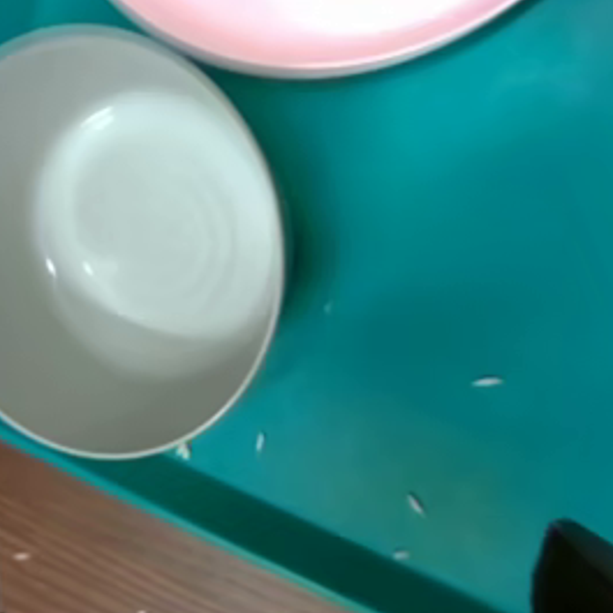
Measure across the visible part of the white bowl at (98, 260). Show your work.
Physical span: about 12.3 cm
Edges: (95, 28), (95, 456)
Span in pixels = 456 - 28 = 428 px
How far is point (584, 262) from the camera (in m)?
0.210
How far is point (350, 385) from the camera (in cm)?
23.8
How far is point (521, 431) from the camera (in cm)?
22.3
